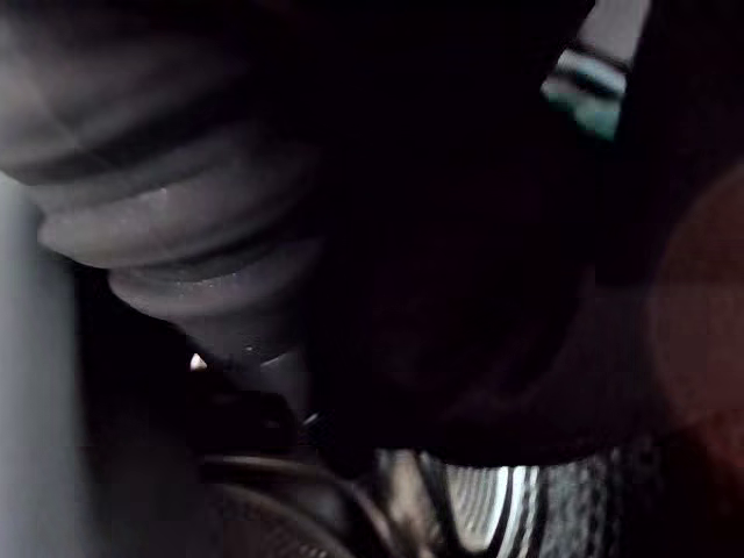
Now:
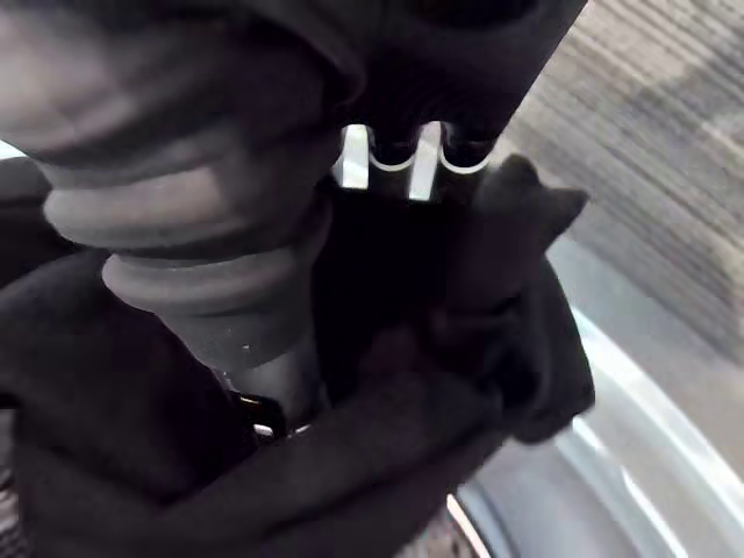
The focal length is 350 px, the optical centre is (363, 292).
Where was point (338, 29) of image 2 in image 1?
on the gripper
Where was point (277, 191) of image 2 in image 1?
on the gripper
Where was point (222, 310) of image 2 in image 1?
on the gripper
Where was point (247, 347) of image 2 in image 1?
on the gripper
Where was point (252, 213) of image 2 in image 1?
on the gripper
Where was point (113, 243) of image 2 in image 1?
on the gripper
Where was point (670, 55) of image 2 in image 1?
out of view
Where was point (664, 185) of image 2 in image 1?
out of view
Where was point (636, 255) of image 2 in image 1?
out of view
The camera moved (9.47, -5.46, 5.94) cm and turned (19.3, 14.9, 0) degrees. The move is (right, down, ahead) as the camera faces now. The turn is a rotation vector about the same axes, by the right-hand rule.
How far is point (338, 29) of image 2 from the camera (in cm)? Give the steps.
Match in image 1: it moves with the camera, so can't triangulate
Estimated depth ≈ 4.7 cm
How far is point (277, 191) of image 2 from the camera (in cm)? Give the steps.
Match in image 1: it moves with the camera, so can't triangulate
Estimated depth ≈ 5.2 cm
